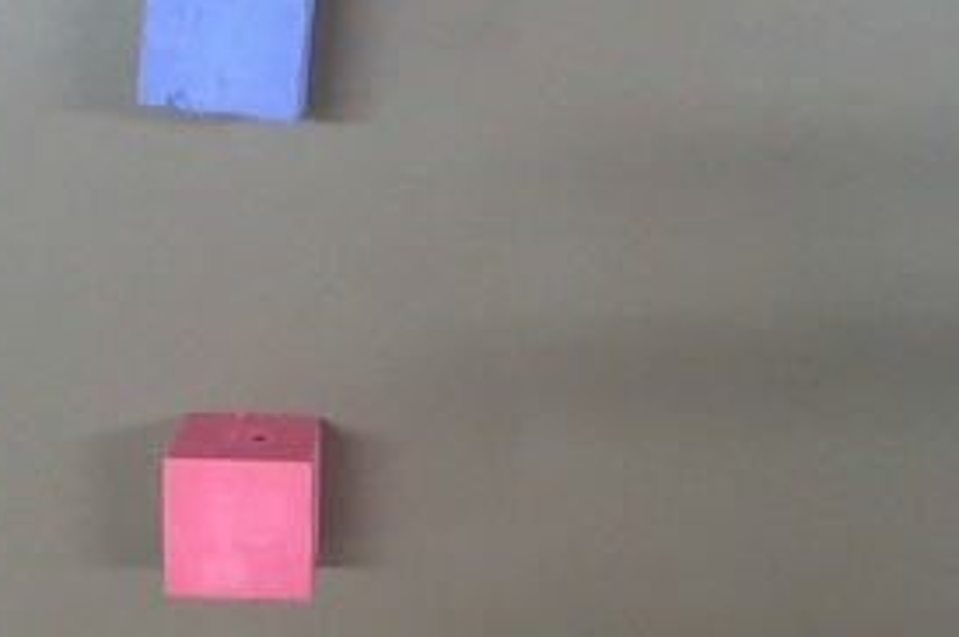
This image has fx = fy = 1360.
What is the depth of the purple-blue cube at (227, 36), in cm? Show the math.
Physical size ≈ 6.2 cm
Edge pixels: (146, 29), (310, 44)
Size in pixels = √((310 - 146)² + (44 - 29)²) = 165 px
Distance from the camera = focal length × physical size / size in pixels = 1360 × 6.2 / 165 = 51.1 cm
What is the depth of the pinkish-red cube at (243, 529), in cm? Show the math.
Physical size ≈ 7.7 cm
Edge pixels: (243, 414), (243, 596)
Size in pixels = 596 - 414 = 182 px
Distance from the camera = focal length × physical size / size in pixels = 1360 × 7.7 / 182 = 57.5 cm
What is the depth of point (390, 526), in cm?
60.8
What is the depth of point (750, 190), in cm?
58.6
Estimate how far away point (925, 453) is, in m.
0.606
